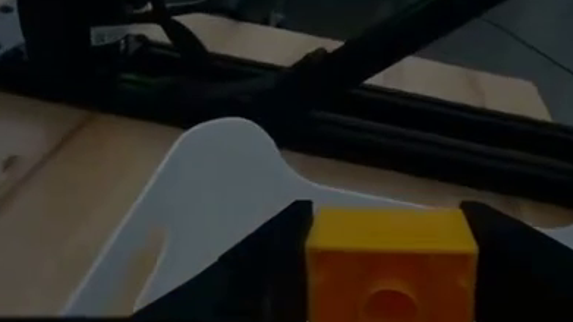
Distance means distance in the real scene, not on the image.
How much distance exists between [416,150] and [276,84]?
0.10m

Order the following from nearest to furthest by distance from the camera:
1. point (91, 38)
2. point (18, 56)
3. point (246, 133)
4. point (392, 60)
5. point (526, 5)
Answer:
point (246, 133), point (392, 60), point (91, 38), point (18, 56), point (526, 5)

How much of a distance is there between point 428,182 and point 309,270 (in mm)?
232

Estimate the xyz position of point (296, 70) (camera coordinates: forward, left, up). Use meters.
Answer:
(0.283, -0.007, 0.054)

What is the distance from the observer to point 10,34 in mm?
339

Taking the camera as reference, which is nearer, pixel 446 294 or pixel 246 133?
pixel 446 294

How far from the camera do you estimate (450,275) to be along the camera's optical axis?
8.0 centimetres

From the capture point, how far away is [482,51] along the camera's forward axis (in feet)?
7.56

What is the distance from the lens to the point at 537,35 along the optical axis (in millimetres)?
2619

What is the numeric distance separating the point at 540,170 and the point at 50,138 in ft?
1.00

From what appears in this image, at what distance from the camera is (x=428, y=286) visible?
0.08m

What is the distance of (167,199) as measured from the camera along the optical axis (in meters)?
0.16

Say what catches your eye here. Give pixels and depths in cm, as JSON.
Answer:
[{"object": "small orange block", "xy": [390, 297], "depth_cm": 8.3}]

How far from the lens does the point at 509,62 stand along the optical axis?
7.333ft

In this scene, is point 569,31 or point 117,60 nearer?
point 117,60

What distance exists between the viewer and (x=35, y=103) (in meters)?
0.33

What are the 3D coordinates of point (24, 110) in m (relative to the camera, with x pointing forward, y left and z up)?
(0.319, 0.163, 0.032)

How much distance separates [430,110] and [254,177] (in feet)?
0.61
